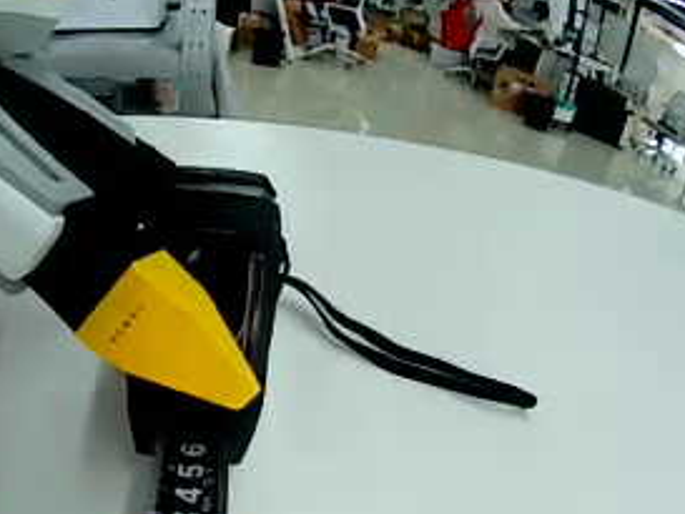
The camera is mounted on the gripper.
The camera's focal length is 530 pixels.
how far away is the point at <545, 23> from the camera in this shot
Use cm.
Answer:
Looks like 500.0 centimetres.
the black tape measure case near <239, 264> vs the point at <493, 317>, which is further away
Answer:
The point at <493, 317> sits farther back.
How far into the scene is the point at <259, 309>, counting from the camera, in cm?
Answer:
Roughly 17.4 centimetres from the viewpoint.
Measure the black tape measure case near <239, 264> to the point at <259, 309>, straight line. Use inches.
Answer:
I get 0.7 inches.
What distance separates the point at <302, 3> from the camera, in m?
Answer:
Looks like 3.921 metres.
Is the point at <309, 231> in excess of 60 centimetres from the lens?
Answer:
Nope.
